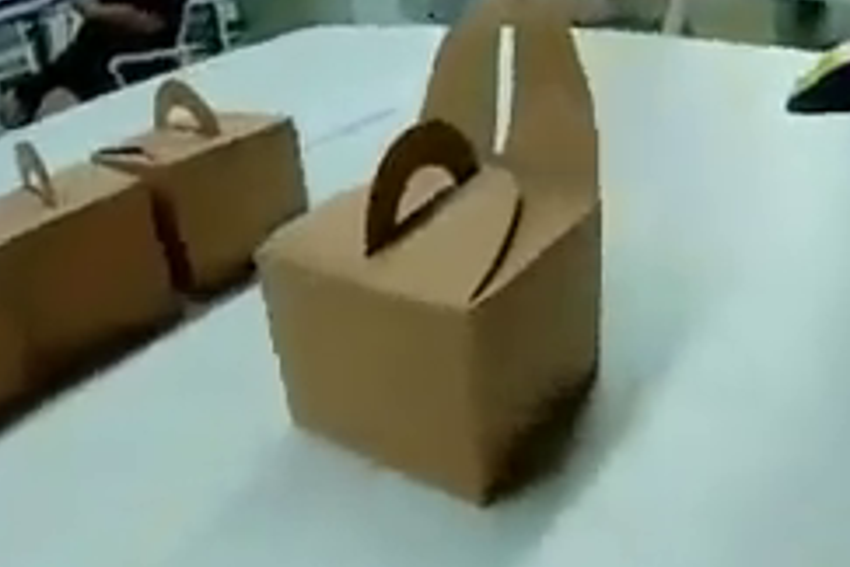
<question>Is the thin brown loop handle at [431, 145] closer to the camera or farther from it than the brown paper box at [222, 173]?</question>
<answer>closer</answer>
<question>compared to the brown cardboard gable box at [431, 320], is the brown paper box at [222, 173] closer to or farther from the camera?</question>
<answer>farther</answer>
<question>Toward the brown paper box at [222, 173]: must the thin brown loop handle shift left or right in the frame?</question>
<answer>left</answer>
<question>Given that the brown cardboard gable box at [431, 320] won't move, must the brown paper box at [222, 173] go left or right to reach it?</question>
<answer>right</answer>
<question>Looking at the picture, is the brown cardboard gable box at [431, 320] down or up from the brown paper box at [222, 173]? Just say which.</question>
<answer>down</answer>
<question>Moving the thin brown loop handle toward the brown cardboard gable box at [431, 320]: up or down, as seen in the picture?</question>
<answer>down</answer>
